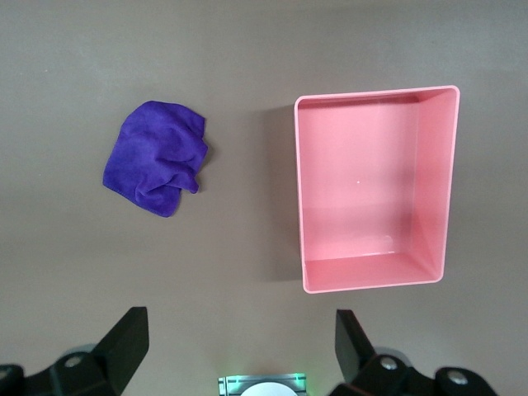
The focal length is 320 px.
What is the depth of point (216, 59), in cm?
53.0
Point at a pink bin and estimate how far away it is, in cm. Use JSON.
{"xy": [376, 150], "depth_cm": 57.8}
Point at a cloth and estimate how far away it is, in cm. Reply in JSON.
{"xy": [160, 148], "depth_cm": 53.2}
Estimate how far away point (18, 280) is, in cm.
63.0
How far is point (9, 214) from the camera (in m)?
0.591
